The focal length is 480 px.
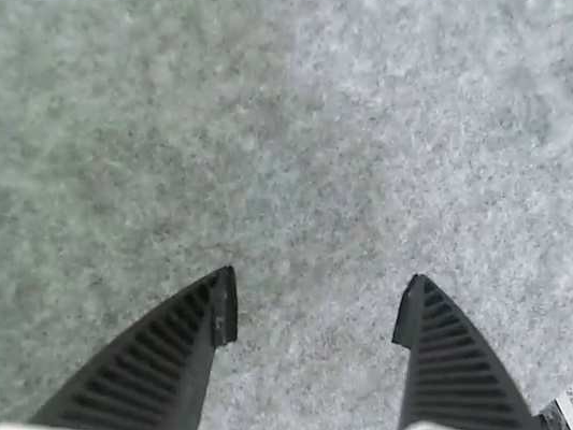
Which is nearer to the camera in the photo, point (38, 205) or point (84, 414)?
point (84, 414)

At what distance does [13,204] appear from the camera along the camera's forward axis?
115 mm

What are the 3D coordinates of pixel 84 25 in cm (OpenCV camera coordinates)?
(-5.0, -4.7, 11.8)

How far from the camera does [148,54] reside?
124 millimetres

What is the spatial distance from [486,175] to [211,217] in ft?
0.300

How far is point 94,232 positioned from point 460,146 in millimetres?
113

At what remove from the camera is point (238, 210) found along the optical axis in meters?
0.134

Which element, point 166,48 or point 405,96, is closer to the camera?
point 166,48

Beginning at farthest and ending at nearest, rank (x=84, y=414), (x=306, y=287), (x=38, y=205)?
(x=306, y=287), (x=38, y=205), (x=84, y=414)

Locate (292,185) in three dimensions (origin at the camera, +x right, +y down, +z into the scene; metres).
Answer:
(0.002, -0.009, 0.139)

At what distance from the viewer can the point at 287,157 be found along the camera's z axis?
0.138m

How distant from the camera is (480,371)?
3.64 inches

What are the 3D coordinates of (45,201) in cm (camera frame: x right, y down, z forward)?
(-5.9, -0.3, 11.7)

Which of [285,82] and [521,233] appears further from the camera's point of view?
[521,233]

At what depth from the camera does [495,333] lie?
0.541 ft

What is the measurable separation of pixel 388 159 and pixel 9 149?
10.3 centimetres

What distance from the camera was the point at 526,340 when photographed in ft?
0.554

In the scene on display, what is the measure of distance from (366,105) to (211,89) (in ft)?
0.152

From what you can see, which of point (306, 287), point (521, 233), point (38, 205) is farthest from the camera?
point (521, 233)

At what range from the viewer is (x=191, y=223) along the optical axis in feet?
0.426

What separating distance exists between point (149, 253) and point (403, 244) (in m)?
0.076

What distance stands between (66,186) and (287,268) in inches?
2.47

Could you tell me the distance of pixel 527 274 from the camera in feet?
0.550
